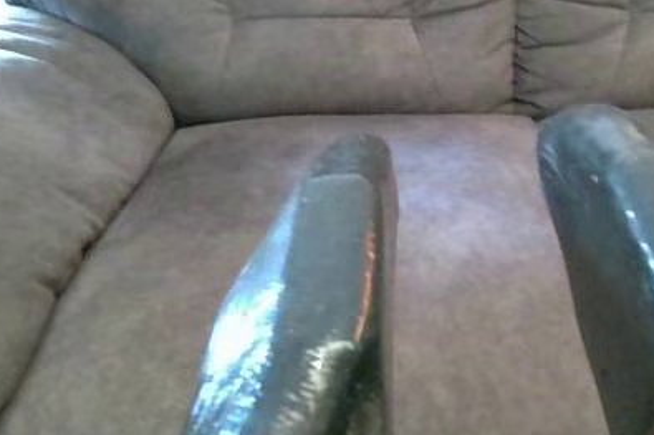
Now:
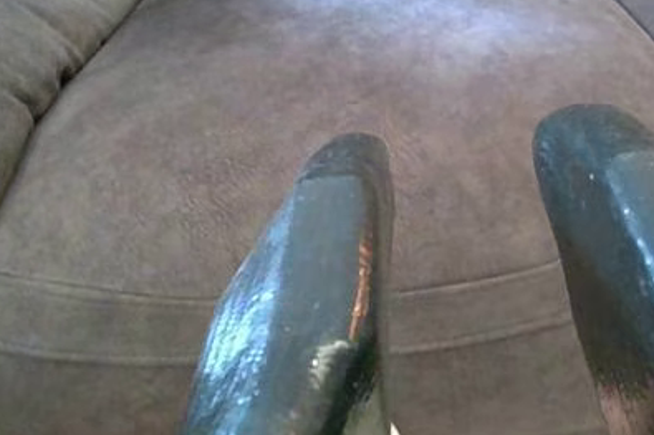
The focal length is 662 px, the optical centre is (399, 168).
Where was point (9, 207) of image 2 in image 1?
[25, 393]
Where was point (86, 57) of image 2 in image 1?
[107, 222]
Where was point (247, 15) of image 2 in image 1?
[254, 193]
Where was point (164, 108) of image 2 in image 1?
[172, 296]
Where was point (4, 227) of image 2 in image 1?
[19, 414]
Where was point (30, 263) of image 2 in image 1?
out of view
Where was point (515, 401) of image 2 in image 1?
out of view
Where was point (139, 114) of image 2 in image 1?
[149, 301]
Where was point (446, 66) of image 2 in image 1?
[428, 268]
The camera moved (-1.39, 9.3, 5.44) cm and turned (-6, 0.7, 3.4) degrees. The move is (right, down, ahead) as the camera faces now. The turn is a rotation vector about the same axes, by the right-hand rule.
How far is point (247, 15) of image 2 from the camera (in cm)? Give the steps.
In image 1: (254, 193)
Lens distortion: small
With the camera's turn undone = (254, 193) rotated by (6, -0.7, -3.4) degrees = (245, 132)
Disparity in y = 132 - 15 = 117 px
Pixels from centre = 132 - 168 = -36 px
Depth = (focal length * move down - pixels from centre * move ahead) / disparity = (662 * 9.3 - (-36) * 5.44) / 117 = (6156.6 - (-195.84)) / 117 = 6352.44 / 117 = 54.3 cm
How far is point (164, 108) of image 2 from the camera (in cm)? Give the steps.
In image 1: (172, 296)
Lens distortion: small
With the camera's turn undone = (172, 296) rotated by (6, -0.7, -3.4) degrees = (172, 239)
Disparity in y = 239 - 108 = 131 px
Pixels from centre = 239 - 168 = 71 px
Depth = (focal length * move down - pixels from centre * move ahead) / disparity = (662 * 9.3 - 71 * 5.44) / 131 = (6156.6 - 386.24) / 131 = 5770.36 / 131 = 44.0 cm
